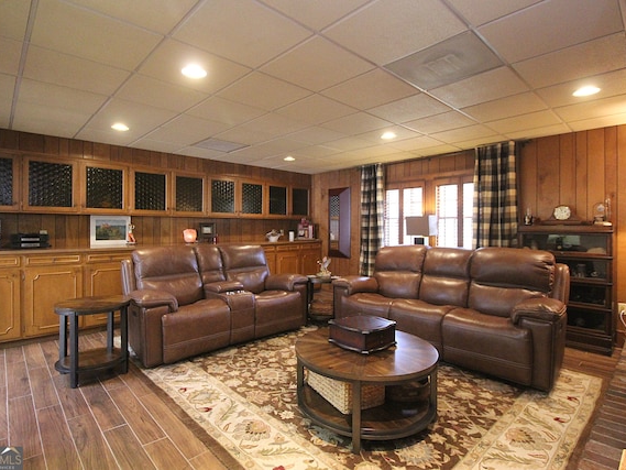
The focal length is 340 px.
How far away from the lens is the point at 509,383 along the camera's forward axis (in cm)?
293

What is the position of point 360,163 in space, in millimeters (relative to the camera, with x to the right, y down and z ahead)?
(850, -1295, 6125)

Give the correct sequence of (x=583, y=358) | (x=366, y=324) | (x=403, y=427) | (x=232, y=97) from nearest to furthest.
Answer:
(x=403, y=427), (x=366, y=324), (x=232, y=97), (x=583, y=358)

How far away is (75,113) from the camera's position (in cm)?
335

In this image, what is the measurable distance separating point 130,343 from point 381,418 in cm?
265

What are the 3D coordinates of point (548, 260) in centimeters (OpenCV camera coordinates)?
(227, 24, 331)

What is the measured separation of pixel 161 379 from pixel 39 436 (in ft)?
3.00

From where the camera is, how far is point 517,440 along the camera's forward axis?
7.02ft

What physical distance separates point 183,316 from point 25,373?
143 centimetres

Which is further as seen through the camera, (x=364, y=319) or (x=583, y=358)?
(x=583, y=358)

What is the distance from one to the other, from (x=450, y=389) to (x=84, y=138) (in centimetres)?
503

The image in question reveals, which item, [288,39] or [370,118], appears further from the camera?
[370,118]

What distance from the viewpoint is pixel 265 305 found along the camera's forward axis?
3.89 meters

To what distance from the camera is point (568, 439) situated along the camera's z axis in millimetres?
2157

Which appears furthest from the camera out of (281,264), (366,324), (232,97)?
(281,264)

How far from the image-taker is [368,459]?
6.37 feet

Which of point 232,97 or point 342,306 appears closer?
point 232,97

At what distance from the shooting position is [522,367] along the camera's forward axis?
2.79m

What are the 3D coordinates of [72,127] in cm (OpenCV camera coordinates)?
(-277, -124, 380)

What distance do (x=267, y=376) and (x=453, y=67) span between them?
2888 mm

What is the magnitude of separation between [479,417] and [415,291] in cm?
174

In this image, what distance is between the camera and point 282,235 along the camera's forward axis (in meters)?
6.92

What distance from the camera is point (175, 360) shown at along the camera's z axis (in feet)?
10.5
